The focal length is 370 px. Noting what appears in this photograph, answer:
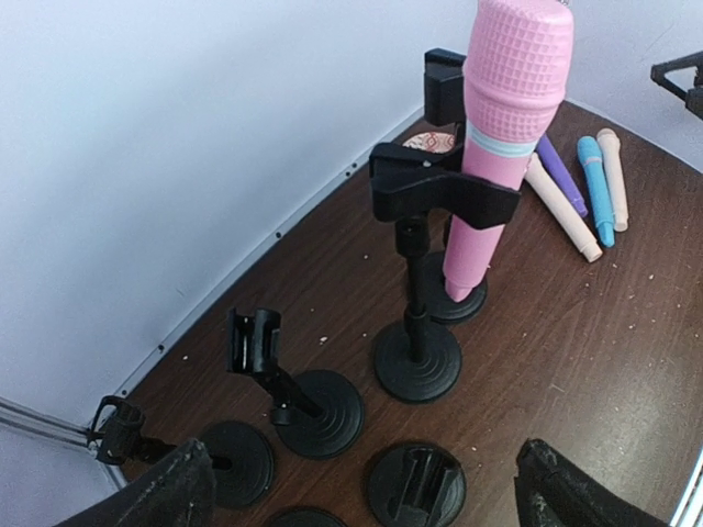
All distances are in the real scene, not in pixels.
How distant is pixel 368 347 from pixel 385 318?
1.77 inches

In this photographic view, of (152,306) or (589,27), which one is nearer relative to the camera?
(152,306)

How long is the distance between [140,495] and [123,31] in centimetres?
41.2

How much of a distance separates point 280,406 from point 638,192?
67.7cm

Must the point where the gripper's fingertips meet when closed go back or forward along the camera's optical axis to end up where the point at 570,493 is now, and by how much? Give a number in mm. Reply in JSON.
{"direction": "back", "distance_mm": 30}

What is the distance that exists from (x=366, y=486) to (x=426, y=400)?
125 millimetres

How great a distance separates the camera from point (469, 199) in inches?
7.26

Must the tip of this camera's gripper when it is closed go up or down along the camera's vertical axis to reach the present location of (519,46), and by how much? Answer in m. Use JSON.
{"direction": "up", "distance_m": 0.135}

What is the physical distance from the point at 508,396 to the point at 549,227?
0.904ft

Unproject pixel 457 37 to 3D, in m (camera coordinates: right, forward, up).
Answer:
(0.218, 0.706, 0.538)

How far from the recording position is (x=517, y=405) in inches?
15.79

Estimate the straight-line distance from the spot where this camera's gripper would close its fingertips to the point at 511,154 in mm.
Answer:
141

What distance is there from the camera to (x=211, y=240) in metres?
0.523

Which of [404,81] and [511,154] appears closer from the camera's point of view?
[511,154]

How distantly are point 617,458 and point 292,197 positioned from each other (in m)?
0.620

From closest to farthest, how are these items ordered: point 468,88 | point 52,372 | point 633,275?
point 468,88 → point 52,372 → point 633,275

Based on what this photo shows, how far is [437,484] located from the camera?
0.705ft

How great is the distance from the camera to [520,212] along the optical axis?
0.549m

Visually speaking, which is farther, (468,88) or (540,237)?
(540,237)

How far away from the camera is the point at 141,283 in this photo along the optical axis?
45.6cm

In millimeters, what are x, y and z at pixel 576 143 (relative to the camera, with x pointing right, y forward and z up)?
(424, 618, 259)

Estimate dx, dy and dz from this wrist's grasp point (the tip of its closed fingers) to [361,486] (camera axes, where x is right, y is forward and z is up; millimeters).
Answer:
(-1, 286, -192)

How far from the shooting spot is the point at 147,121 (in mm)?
351

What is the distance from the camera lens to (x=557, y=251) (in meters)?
0.501

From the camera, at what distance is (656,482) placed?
30.9 centimetres

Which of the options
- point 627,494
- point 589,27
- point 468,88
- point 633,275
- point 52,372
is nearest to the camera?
point 468,88

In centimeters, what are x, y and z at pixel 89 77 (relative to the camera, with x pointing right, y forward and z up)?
(-27.6, 26.9, 20.0)
